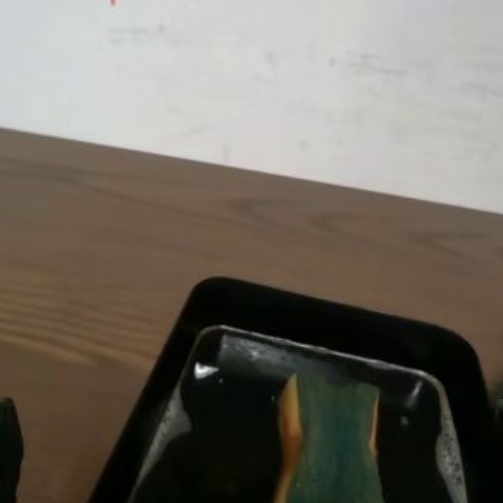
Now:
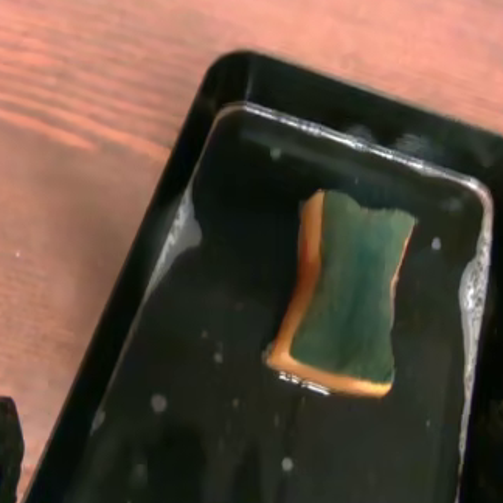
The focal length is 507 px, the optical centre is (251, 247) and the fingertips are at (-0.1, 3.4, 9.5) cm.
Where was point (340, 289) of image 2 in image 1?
[323, 450]
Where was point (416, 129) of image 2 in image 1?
[364, 330]
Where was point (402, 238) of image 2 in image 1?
[371, 404]
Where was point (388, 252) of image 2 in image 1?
[361, 415]
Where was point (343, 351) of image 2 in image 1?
out of view
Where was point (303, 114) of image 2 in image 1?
[269, 331]
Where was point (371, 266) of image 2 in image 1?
[348, 429]
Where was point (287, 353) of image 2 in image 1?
out of view
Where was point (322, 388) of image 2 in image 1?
out of view
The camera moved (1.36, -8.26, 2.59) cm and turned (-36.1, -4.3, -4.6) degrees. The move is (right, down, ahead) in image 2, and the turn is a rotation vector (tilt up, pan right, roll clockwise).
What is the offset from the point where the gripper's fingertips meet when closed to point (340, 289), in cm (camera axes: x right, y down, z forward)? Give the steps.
In image 1: (323, 450)
Lens distortion: small
Without the rotation = (323, 450) rotated by (36.1, 4.3, 4.6) degrees = (356, 125)
Shift in y = 125 − 289 = -164 px
Pixels from centre = 125 − 247 = -122 px
Depth = (focal length × move down − pixels from centre × move ahead) ÷ shift = (507 × (-8.26) − (-122) × 2.59) ÷ (-164) = (-4187.82 − (-315.98)) ÷ (-164) = -3871.84 ÷ (-164) = 23.6 cm
Right of the camera = (x − centre x) × depth ÷ focal length = (340 − 251) × 23.6 ÷ 507 = 4.1 cm
Down from the camera = (y − centre y) × depth ÷ focal length = (289 − 247) × 23.6 ÷ 507 = 2.0 cm
Offset = (right, down, depth) − fingertips = (4.1, 2.0, 23.6) − (-0.1, 3.4, 9.5) = (4.2, -1.4, 14.1) cm
Between the fingers? no
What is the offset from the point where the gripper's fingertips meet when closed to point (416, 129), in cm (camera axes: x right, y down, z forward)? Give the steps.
In image 1: (364, 330)
Lens distortion: small
Without the rotation = (364, 330) rotated by (36.1, 4.3, 4.6) degrees = (426, 2)
Shift in y = 2 − 129 = -127 px
Pixels from centre = 2 − 247 = -245 px
Depth = (focal length × move down − pixels from centre × move ahead) ÷ shift = (507 × (-8.26) − (-245) × 2.59) ÷ (-127) = (-4187.82 − (-634.55)) ÷ (-127) = -3553.27 ÷ (-127) = 28.0 cm
Right of the camera = (x − centre x) × depth ÷ focal length = (416 − 251) × 28.0 ÷ 507 = 9.1 cm
Down from the camera = (y − centre y) × depth ÷ focal length = (129 − 247) × 28.0 ÷ 507 = -6.5 cm
Offset = (right, down, depth) − fingertips = (9.1, -6.5, 28.0) − (-0.1, 3.4, 9.5) = (9.2, -9.9, 18.5) cm
Between the fingers? no
